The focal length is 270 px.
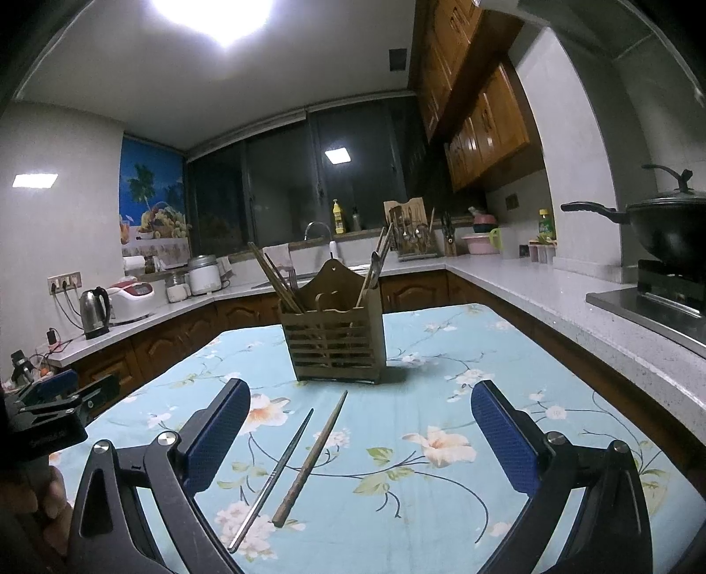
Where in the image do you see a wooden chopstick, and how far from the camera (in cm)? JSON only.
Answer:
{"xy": [310, 459], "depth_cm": 24.4}

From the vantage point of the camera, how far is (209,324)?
1.53 meters

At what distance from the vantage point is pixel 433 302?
1.44m

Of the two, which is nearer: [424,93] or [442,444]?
[442,444]

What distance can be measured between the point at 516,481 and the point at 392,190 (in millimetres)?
2165

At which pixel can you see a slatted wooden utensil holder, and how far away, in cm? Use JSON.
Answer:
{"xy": [338, 343], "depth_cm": 39.7}

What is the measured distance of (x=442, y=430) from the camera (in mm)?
259

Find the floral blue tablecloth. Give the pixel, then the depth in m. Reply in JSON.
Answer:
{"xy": [440, 397], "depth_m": 0.323}

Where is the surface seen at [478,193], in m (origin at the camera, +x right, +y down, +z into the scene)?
(0.957, -0.874, 1.899)

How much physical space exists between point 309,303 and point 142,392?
1.339 feet

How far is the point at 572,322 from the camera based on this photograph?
1.065 feet

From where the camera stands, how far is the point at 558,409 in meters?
0.23

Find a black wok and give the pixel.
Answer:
(671, 229)

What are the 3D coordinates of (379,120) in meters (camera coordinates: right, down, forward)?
(0.173, -1.530, 1.911)

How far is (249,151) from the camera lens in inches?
82.29

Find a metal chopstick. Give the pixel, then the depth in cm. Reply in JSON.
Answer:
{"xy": [272, 478], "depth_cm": 21.7}

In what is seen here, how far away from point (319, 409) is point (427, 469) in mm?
173

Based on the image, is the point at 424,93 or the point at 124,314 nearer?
the point at 124,314

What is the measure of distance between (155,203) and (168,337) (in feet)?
4.59

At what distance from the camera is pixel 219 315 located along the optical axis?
5.307ft

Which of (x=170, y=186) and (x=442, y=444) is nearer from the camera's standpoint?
(x=442, y=444)

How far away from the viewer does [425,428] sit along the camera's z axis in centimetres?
26.8
